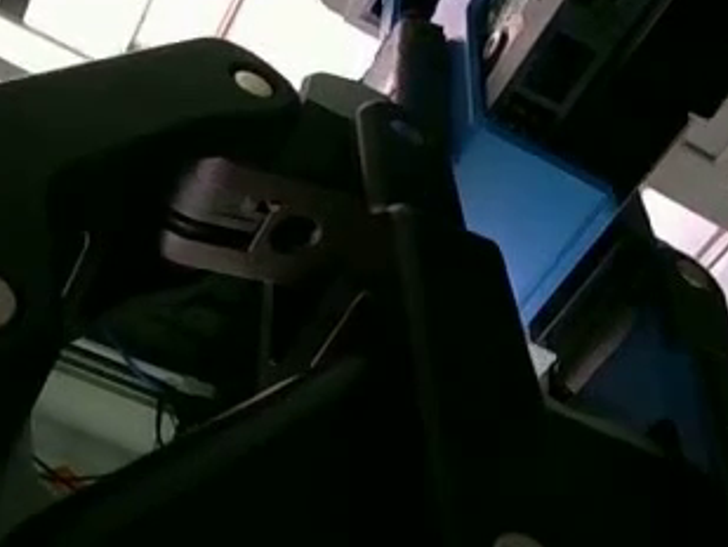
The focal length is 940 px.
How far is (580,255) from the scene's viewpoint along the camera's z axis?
0.423ft

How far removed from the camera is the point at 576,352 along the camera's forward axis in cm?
13.0

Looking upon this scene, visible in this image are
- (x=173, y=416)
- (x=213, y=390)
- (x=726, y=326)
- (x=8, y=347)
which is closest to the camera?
(x=8, y=347)

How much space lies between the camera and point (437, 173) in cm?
11.0

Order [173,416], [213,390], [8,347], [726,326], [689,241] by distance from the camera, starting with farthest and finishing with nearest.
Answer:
[173,416] → [213,390] → [689,241] → [726,326] → [8,347]

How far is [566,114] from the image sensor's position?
0.394 ft

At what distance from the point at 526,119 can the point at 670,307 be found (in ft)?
0.101

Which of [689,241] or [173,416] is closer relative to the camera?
[689,241]

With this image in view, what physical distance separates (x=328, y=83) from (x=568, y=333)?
0.161 feet

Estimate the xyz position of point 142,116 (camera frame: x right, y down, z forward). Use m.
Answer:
(-0.023, -0.016, 0.096)

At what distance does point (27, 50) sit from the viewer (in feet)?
0.961

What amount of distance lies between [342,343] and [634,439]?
0.101 ft

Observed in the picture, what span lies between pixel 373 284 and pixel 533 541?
31mm

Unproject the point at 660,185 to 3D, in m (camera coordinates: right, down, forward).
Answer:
(0.095, -0.028, 0.293)

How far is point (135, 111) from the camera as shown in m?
0.096

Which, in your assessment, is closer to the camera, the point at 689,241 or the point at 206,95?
the point at 206,95

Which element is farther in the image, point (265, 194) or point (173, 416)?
point (173, 416)

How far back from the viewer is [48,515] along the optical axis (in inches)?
2.54

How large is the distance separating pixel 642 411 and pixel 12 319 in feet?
0.228

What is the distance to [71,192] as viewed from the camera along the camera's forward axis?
8.9 centimetres

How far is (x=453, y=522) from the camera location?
67 millimetres

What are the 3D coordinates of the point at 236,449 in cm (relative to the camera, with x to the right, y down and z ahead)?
(-1.0, 1.3, 7.4)

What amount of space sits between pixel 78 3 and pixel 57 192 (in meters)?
0.218
